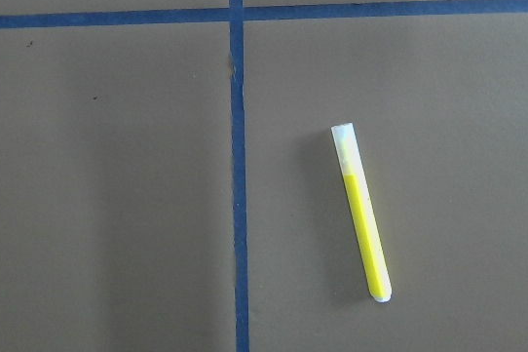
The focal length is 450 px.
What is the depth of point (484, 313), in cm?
33.6
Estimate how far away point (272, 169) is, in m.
0.339
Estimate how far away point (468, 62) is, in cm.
32.7
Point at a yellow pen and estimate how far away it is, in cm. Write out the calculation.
Position in the image: (346, 146)
Opposite edges: (341, 125), (383, 302)
Apparent span = sqrt((383 - 341)^2 + (302 - 125)^2) = 182 px
True span: about 13.5 cm
Depth = focal length * true span / apparent span = 450 * 13.5 / 182 = 33.4 cm
